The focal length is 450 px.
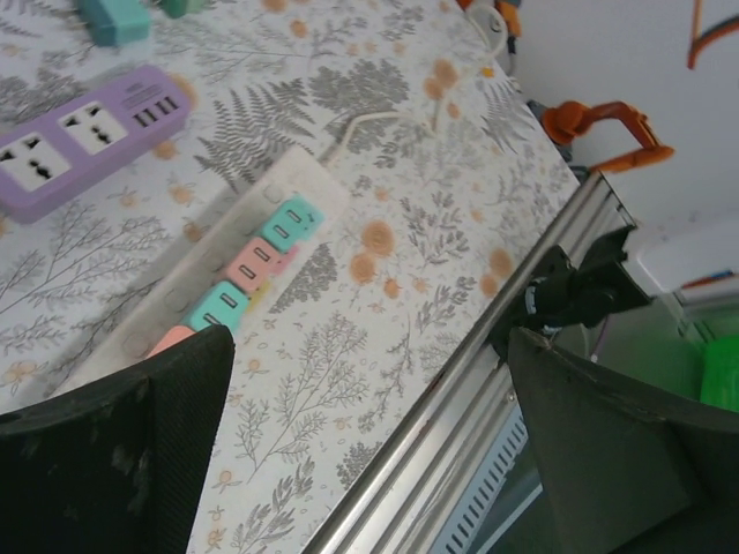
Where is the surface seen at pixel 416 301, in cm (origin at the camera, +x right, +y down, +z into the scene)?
(5.5, 2.6, 48.7)

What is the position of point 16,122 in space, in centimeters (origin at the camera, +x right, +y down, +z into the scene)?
(-26.3, -11.7, 33.9)

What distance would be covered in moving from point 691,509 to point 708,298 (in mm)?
862

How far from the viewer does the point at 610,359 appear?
0.627 meters

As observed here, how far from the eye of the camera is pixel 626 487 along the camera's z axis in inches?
3.17

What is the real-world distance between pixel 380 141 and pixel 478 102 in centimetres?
20.0

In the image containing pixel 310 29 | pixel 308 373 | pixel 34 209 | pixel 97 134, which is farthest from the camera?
pixel 310 29

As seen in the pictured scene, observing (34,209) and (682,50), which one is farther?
(682,50)

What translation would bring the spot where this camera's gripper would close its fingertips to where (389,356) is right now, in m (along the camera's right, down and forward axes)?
(0.023, 0.060, 0.305)

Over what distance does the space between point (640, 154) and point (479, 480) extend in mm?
553

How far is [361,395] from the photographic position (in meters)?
0.428

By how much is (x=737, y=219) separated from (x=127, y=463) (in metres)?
0.448

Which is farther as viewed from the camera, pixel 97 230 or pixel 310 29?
pixel 310 29

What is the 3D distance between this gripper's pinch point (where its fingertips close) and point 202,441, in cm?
5.9

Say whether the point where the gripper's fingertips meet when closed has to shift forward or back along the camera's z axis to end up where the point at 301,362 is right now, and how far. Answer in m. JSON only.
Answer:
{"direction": "forward", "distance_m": 0.257}

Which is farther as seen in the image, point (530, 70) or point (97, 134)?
point (530, 70)

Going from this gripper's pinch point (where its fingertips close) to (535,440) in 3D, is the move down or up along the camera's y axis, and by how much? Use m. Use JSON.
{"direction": "down", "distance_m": 0.026}

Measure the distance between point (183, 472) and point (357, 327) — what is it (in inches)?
13.19

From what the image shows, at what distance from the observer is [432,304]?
498mm

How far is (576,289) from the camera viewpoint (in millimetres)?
484

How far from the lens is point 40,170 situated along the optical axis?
312mm

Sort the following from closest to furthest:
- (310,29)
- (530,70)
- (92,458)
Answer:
1. (92,458)
2. (310,29)
3. (530,70)

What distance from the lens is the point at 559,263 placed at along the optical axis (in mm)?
612

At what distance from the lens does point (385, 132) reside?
52.6cm

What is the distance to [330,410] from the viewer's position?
408mm

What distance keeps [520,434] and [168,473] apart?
19.25 inches

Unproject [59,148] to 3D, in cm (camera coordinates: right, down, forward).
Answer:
(-21.9, -9.3, 32.1)
